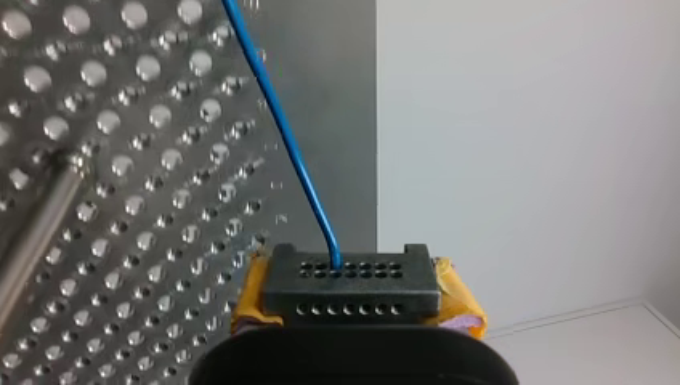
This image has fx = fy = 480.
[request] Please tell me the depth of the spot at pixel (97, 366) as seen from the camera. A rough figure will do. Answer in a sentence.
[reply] The z-distance from the camera to the spot at pixel (97, 366) is 26 cm.
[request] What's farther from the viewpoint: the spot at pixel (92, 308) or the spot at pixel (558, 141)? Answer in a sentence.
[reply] From the camera's viewpoint, the farther of the spot at pixel (92, 308) and the spot at pixel (558, 141) is the spot at pixel (558, 141).
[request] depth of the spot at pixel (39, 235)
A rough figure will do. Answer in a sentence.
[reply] Seen from the camera, the spot at pixel (39, 235) lies at a depth of 17 cm.
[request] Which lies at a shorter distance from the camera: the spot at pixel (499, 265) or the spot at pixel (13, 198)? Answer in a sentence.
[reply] Between the spot at pixel (499, 265) and the spot at pixel (13, 198), the one more in the foreground is the spot at pixel (13, 198).
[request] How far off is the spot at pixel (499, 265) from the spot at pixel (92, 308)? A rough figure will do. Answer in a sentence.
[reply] Between the spot at pixel (92, 308) and the spot at pixel (499, 265), the distance is 110 cm.
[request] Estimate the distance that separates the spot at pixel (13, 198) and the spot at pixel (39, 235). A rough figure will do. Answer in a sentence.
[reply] The distance separating the spot at pixel (13, 198) and the spot at pixel (39, 235) is roughly 5 cm.
